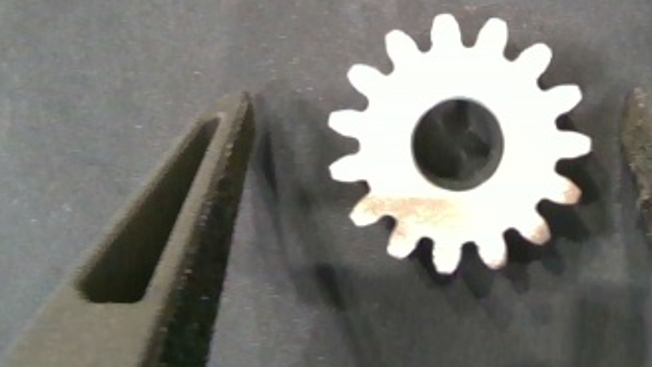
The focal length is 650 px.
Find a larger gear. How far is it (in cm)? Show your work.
Location: (455, 72)
Edge pixels: (360, 147), (589, 137)
Apparent span = sqrt((589 - 360)^2 + (147 - 137)^2) = 229 px
Real span: about 3.8 cm
Depth = focal length * real span / apparent span = 650 * 3.8 / 229 = 10.8 cm
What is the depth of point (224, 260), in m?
0.100
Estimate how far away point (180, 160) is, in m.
0.102
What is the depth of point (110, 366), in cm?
6.8
